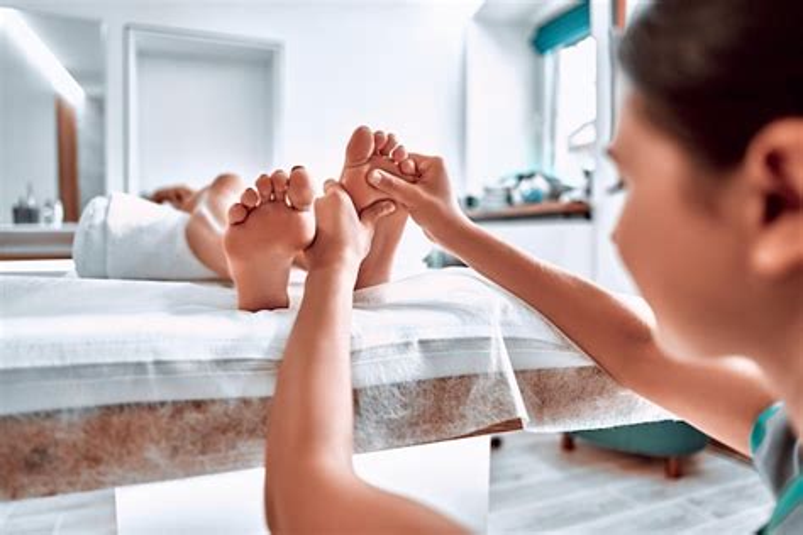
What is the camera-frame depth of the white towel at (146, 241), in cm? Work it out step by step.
Edge pixels: (75, 269), (216, 273)
True size across the line of sight ≈ 28.7 cm
Size in the image = √((216 - 75)² + (273 - 269)²) = 141 px
Focal length ≈ 590 px
Distance = focal length × true size / size in the image = 590 × 28.7 / 141 = 120.1 cm
